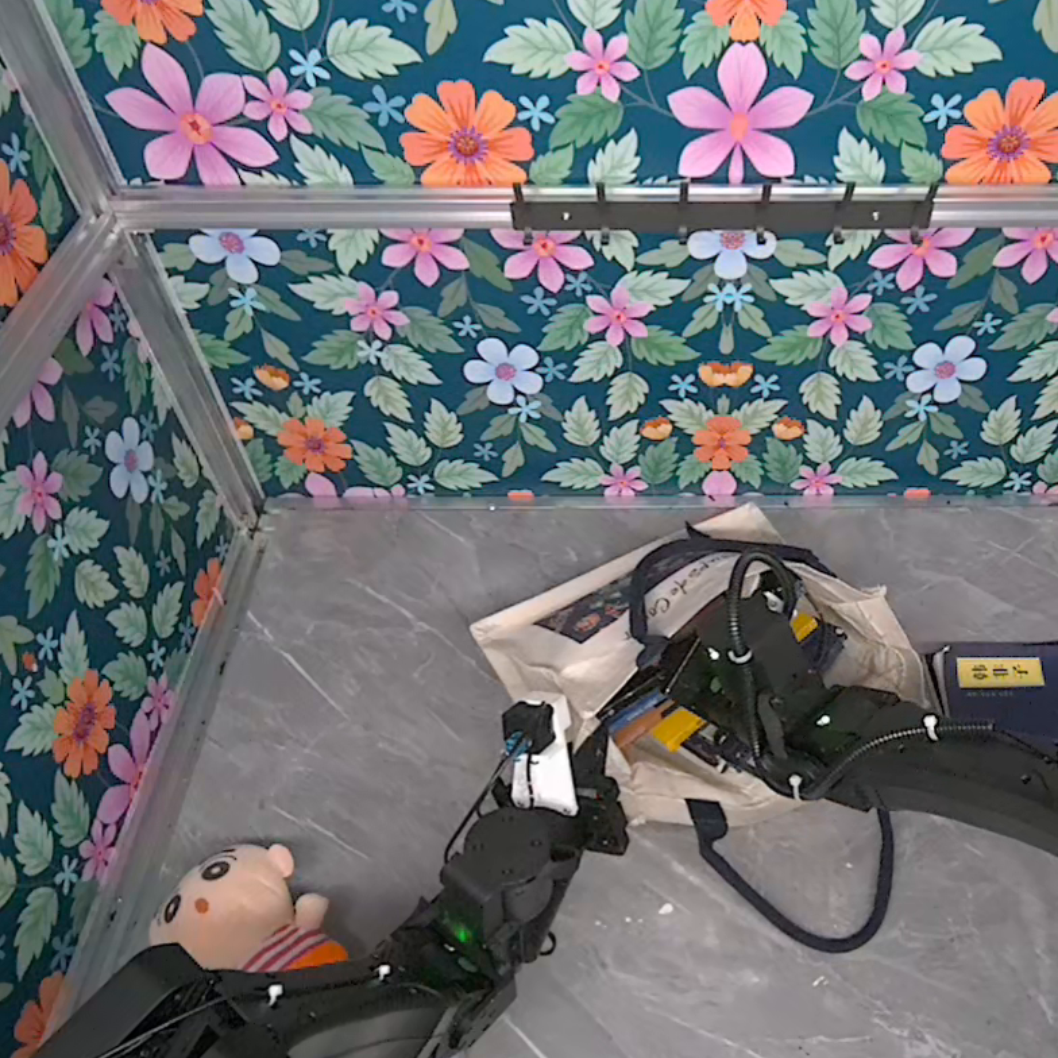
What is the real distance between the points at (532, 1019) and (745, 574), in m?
0.439
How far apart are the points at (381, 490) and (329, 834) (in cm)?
47.1
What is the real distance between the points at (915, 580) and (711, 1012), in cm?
54.5
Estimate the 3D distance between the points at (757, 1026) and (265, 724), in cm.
58.1
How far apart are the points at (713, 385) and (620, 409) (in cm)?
11.3
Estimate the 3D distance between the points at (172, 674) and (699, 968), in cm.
67.6
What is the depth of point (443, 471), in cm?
122.9
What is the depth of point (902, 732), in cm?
63.1
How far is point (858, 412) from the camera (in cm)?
116.8
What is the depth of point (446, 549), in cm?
118.7
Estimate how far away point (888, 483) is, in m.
1.247
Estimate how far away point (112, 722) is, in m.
0.994
